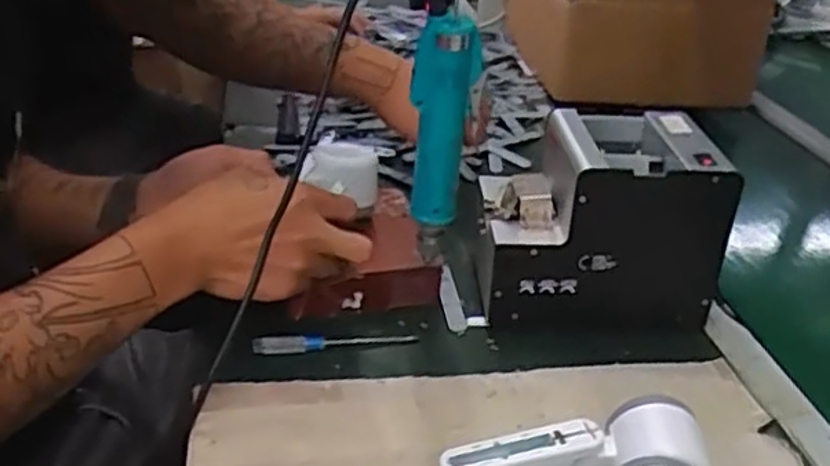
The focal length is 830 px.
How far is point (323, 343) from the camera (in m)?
0.63
